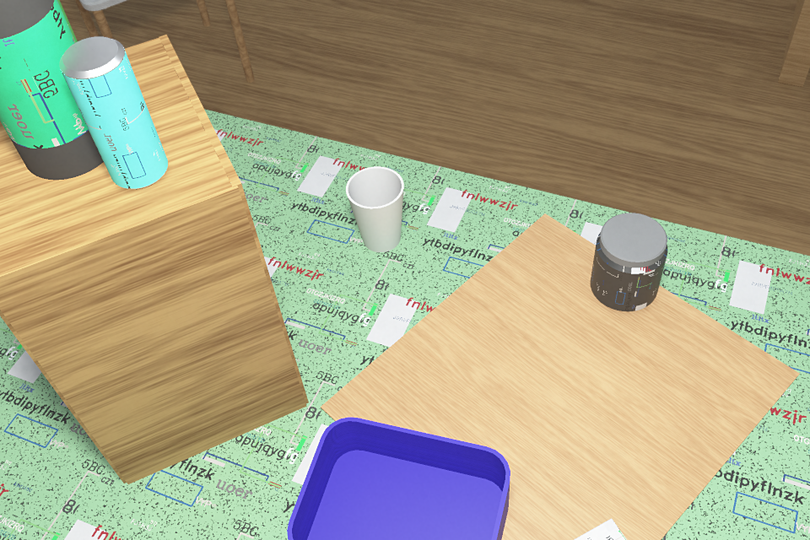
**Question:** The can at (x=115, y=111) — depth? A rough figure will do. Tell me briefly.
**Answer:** Close to 72 cm.

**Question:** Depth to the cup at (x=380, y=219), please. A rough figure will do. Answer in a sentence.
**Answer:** I'd estimate 117 cm.

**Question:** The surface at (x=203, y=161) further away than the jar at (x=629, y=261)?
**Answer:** No

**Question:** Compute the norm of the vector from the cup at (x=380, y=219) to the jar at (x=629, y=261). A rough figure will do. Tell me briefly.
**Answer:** 33 cm

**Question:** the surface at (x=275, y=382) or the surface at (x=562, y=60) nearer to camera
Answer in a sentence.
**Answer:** The closer one is the surface at (x=275, y=382).

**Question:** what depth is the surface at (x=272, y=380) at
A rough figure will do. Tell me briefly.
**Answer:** 102 cm, roughly.

